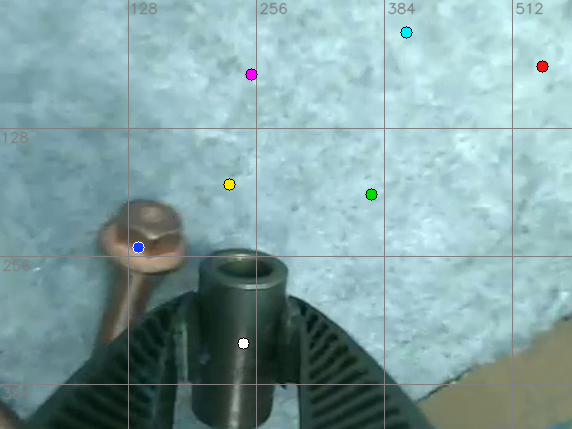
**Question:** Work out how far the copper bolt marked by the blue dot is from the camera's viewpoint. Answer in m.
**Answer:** 0.119 meters.

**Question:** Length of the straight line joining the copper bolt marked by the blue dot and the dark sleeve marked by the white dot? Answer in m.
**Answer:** 0.031 meters.

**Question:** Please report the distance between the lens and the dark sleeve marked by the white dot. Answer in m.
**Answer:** 0.111 meters.

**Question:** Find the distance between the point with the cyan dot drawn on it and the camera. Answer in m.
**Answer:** 0.118 meters.

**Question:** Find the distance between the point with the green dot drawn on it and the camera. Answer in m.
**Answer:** 0.131 meters.

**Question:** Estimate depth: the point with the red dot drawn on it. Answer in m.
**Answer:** 0.121 meters.

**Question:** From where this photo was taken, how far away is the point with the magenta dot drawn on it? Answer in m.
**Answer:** 0.120 meters.

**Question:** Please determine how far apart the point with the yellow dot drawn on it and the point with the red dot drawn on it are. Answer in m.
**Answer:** 0.073 meters.

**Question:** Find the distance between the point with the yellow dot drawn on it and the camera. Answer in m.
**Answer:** 0.129 meters.

